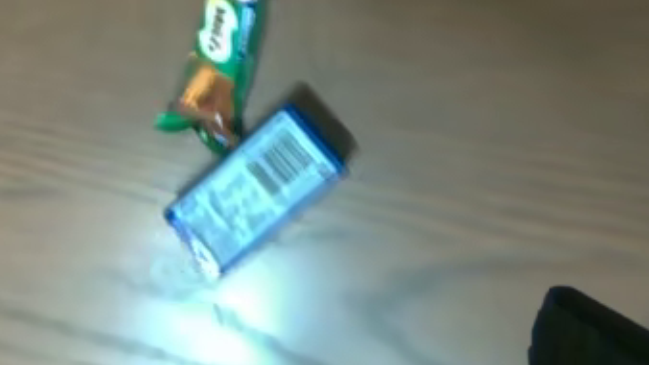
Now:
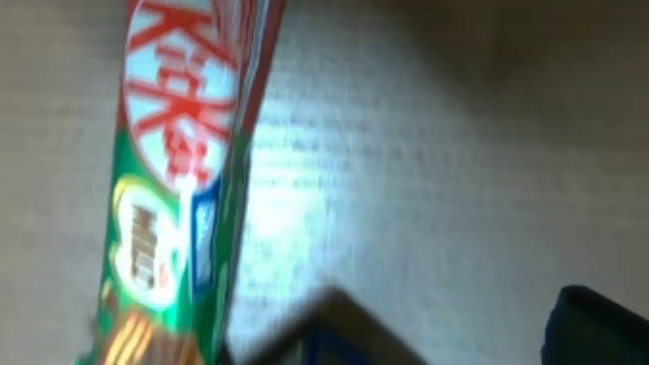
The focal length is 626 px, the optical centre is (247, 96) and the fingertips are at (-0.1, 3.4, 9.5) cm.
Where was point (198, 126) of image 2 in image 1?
out of view
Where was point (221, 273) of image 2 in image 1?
[250, 55]
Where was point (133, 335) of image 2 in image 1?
[203, 78]
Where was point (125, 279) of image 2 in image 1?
[204, 46]
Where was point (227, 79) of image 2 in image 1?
out of view
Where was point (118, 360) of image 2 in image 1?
[190, 94]
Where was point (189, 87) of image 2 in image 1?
out of view
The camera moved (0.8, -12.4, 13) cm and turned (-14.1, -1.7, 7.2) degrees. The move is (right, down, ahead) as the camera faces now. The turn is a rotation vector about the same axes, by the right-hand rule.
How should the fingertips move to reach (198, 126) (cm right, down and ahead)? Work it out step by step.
Match in image 1: out of view, so can't triangulate
Estimated depth ~ 11.7 cm
Right of the camera = (x - centre x) * depth / focal length = (198 - 247) * 11.7 / 626 = -0.9 cm
Down from the camera = (y - centre y) * depth / focal length = (126 - 96) * 11.7 / 626 = 0.6 cm
From the fingertips = (right, down, depth) - fingertips = (-0.9, 0.6, 11.7) - (-0.1, 3.4, 9.5) = (-0.8, -2.8, 2.2) cm
If I closed now, would that point be between the fingertips? no
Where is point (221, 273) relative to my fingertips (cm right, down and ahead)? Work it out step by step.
Match in image 1: (250, 55)
Lens distortion: small
With the camera's turn undone = (250, 55) rotated by (14.1, 1.7, -7.2) degrees = (254, -106)
Disparity in y = -106 - 273 = -379 px
Pixels from centre = -106 - 96 = -202 px
Depth = (focal length * move down - pixels from centre * move ahead) / disparity = (626 * (-12.4) - (-202) * 13) / (-379) = (-7762.4 - (-2626)) / (-379) = -5136.4 / (-379) = 13.6 cm
Right of the camera = (x - centre x) * depth / focal length = (221 - 247) * 13.6 / 626 = -0.6 cm
Down from the camera = (y - centre y) * depth / focal length = (273 - 96) * 13.6 / 626 = 3.8 cm
From the fingertips = (right, down, depth) - fingertips = (-0.6, 3.8, 13.6) - (-0.1, 3.4, 9.5) = (-0.5, 0.4, 4.1) cm
If I closed now, would that point be between the fingertips? no
